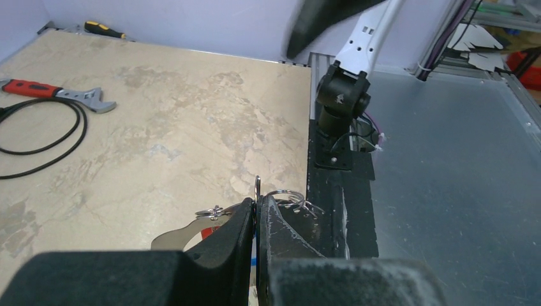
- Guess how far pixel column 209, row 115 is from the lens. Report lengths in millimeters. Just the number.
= 573
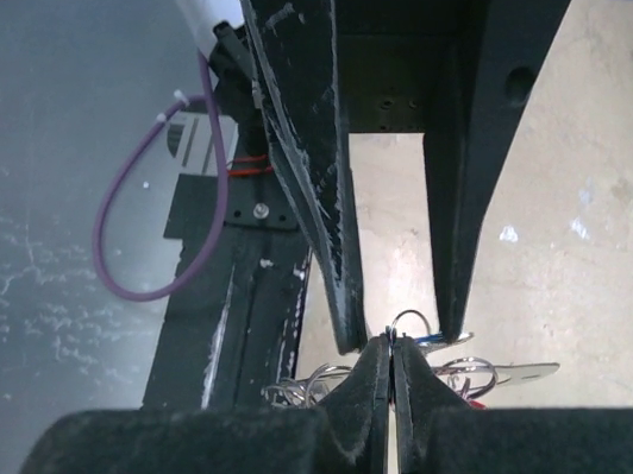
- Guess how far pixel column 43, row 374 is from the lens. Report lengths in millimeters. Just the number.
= 436
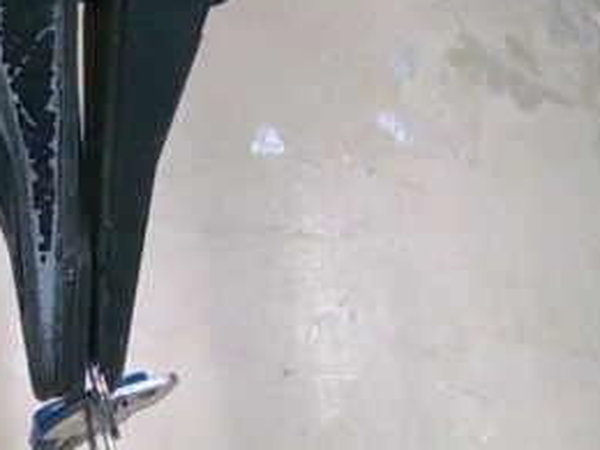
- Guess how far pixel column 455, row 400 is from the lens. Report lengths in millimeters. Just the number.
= 496
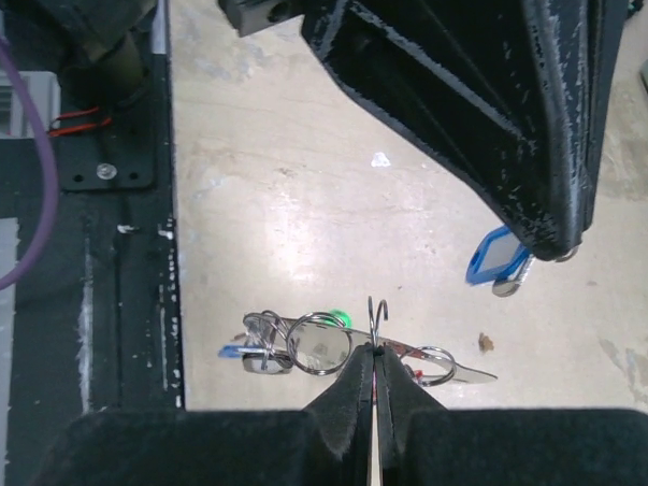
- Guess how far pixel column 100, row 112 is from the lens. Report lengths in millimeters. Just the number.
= 409
